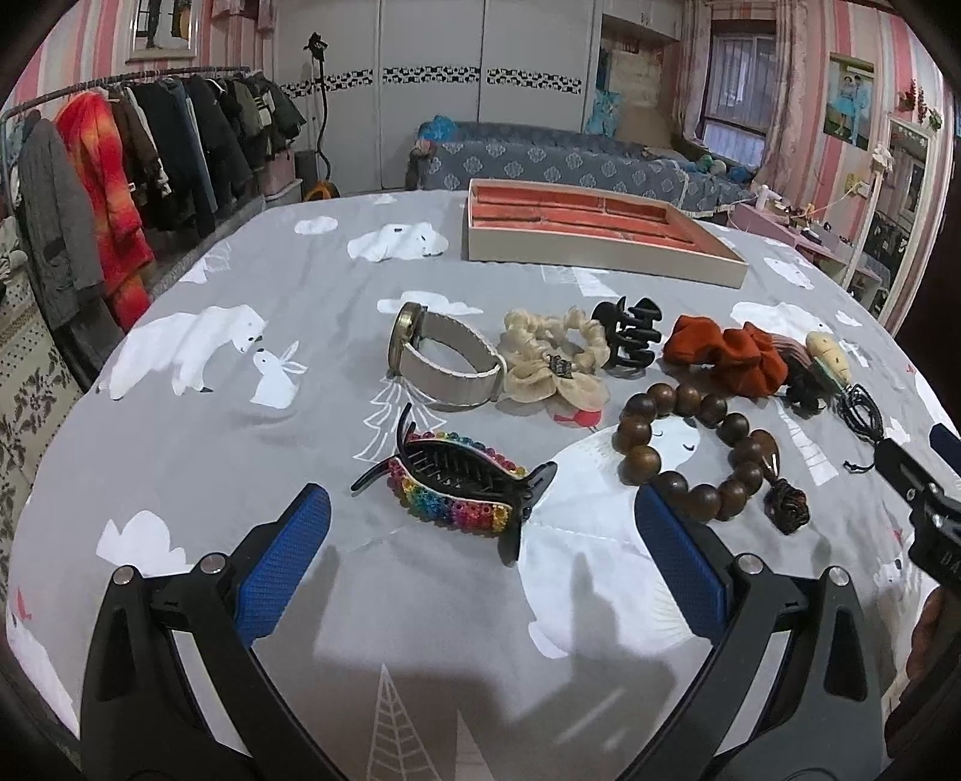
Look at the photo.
**Question:** Does nudging the orange scrunchie at x=749, y=367 on its left side, as the camera sees it, move it closer or farther, relative to the cream scrunchie at x=588, y=392?
**Answer:** farther

**Question:** Which way should I push the orange scrunchie at x=749, y=367 to get it farther from the watch: left or right, from the camera's view?
**Answer:** right

